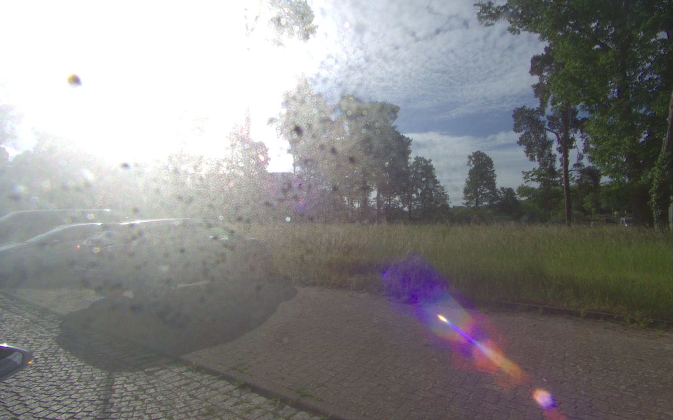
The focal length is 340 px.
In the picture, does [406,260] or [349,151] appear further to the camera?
[349,151]

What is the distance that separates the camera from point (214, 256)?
7.51m

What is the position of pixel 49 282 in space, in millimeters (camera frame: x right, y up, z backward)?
(-7452, -1645, -8910)

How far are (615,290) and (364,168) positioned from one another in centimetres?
4535

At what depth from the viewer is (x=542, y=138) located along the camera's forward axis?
41692 millimetres

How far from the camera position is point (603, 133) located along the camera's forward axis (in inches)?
901

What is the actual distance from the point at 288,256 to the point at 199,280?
309cm

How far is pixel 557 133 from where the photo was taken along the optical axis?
3840cm

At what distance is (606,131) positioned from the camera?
22.8 meters

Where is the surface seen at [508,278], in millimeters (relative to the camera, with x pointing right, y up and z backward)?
(3394, -1182, -6800)

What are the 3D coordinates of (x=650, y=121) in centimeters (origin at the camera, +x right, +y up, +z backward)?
(1895, 550, -2079)

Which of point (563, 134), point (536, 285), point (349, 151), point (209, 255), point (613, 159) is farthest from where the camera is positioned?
point (349, 151)

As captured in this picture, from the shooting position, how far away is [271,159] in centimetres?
7182

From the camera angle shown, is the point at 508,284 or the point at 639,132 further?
the point at 639,132

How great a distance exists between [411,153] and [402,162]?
2.80 meters

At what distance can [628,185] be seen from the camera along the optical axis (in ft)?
70.3

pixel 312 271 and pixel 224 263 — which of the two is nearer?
pixel 224 263

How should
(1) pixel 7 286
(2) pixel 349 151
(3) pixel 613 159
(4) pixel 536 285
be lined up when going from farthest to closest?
1. (2) pixel 349 151
2. (3) pixel 613 159
3. (1) pixel 7 286
4. (4) pixel 536 285

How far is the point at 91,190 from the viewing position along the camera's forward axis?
44100mm

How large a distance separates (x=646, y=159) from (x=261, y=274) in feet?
83.4

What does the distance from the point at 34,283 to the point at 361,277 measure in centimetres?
828

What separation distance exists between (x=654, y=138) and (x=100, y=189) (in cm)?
5351

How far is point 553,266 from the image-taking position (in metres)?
7.66
